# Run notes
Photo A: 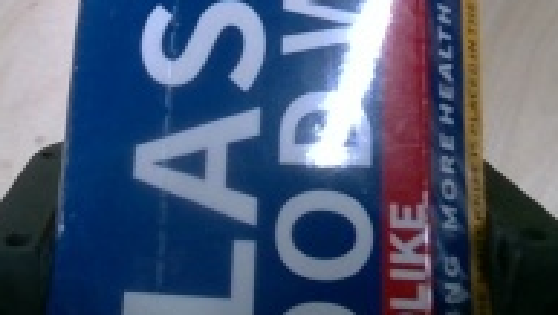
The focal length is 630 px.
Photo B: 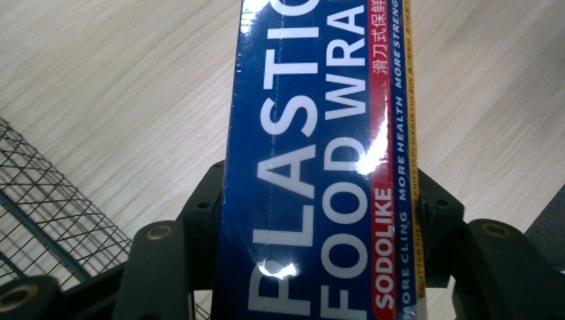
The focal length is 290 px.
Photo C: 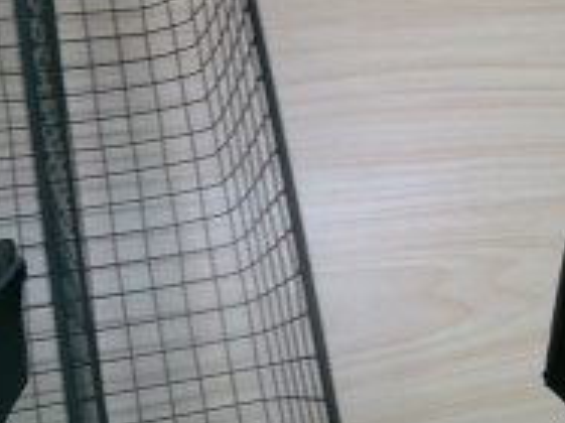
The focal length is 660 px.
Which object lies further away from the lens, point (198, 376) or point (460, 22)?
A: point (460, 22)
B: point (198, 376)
A
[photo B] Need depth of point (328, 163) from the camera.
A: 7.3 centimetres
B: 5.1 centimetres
A
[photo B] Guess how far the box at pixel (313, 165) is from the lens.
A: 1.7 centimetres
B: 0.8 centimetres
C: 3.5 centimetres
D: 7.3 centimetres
D
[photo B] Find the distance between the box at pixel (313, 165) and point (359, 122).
1.6 centimetres.
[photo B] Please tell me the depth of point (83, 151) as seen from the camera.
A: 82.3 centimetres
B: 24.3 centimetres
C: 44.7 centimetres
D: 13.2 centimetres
B
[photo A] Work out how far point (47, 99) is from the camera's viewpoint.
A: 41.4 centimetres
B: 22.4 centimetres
B
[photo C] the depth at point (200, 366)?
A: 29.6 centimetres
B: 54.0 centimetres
A
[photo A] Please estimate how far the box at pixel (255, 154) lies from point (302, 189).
0.7 centimetres.
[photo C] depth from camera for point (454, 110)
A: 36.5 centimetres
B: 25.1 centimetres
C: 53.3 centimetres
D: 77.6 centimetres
A
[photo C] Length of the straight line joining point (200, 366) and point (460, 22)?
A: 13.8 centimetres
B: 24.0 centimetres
B
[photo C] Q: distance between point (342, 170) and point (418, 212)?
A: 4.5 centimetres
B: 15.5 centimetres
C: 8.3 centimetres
A
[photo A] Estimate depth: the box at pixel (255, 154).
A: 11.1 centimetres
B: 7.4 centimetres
B
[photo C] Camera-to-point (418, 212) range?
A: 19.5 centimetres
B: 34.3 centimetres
B
